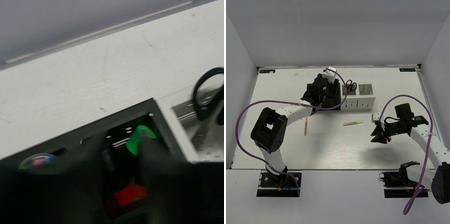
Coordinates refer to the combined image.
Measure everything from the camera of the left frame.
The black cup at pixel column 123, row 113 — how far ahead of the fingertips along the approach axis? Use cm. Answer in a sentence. The approach-axis offset between the TCP and the black cup at pixel column 123, row 113 is 3.9cm.
